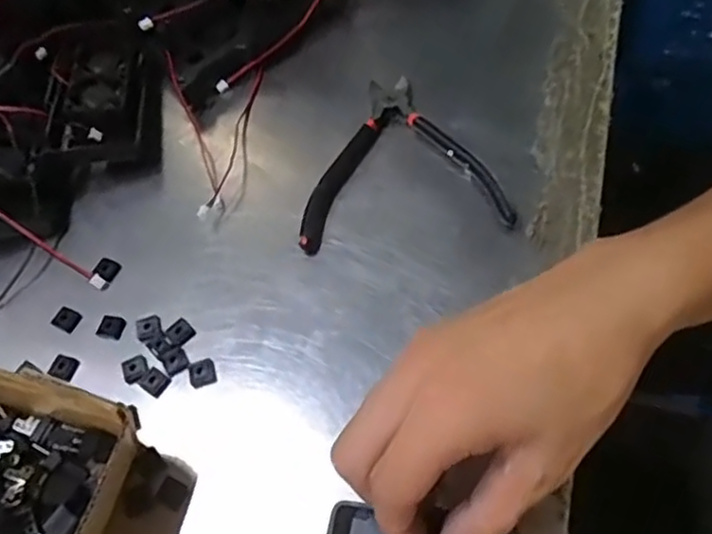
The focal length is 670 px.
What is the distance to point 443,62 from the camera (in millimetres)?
494

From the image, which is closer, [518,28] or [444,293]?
[444,293]

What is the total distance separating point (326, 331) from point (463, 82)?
8.31 inches

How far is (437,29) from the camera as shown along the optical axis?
1.687 feet

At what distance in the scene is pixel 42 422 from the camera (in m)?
0.345

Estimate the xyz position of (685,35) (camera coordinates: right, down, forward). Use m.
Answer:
(0.528, -0.372, 1.076)

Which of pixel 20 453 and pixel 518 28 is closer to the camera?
pixel 20 453

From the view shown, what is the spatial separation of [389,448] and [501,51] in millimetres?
329

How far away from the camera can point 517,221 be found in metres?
0.397

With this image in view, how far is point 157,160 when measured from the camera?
1.562 ft

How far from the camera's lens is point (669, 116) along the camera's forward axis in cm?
115.5

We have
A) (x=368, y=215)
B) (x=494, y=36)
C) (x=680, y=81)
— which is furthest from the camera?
(x=680, y=81)

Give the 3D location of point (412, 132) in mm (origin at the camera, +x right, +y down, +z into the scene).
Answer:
(37, -90, 446)

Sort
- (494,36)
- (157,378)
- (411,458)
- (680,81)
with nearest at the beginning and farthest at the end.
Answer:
(411,458) < (157,378) < (494,36) < (680,81)

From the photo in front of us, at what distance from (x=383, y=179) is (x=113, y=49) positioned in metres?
0.241

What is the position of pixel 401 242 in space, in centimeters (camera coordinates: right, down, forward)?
(2.7, -1.4, 40.0)

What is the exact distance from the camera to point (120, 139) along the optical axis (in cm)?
46.6

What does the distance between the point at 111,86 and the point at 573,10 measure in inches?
13.50

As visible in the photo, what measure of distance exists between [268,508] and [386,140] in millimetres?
242

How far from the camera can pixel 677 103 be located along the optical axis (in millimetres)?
1137

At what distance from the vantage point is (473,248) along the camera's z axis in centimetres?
39.0

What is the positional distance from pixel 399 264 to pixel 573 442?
0.176 meters

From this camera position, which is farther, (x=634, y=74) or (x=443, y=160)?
(x=634, y=74)
